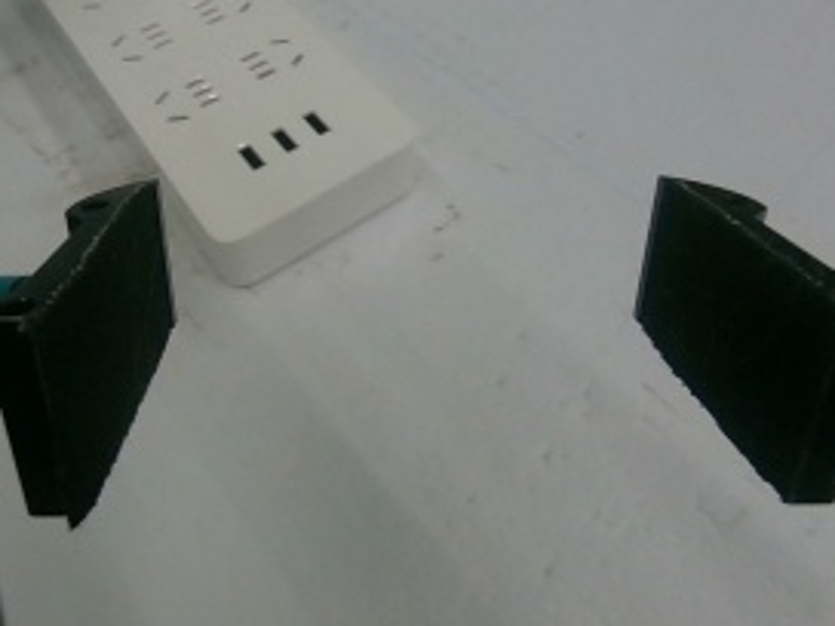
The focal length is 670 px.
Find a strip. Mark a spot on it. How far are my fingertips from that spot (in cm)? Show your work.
Where the fingertips would meet: pixel (404, 308), depth ≈ 11.2 cm
Strip: pixel (216, 81), depth ≈ 26.0 cm
Forward = object depth − fingertip depth = 26.0 − 11.2 = 14.8 cm
Right of the fingertips ≈ -6.1 cm
Down from the fingertips ≈ -7.8 cm
Straight-line distance = √(forward² + right² + down²) = √(14.8² + (-6.1)² + (-7.8)²) = 17.8 cm
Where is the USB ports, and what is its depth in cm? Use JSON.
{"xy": [287, 139], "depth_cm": 24.1}
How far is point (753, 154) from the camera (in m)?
0.265
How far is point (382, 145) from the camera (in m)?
0.236
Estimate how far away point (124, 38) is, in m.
0.277
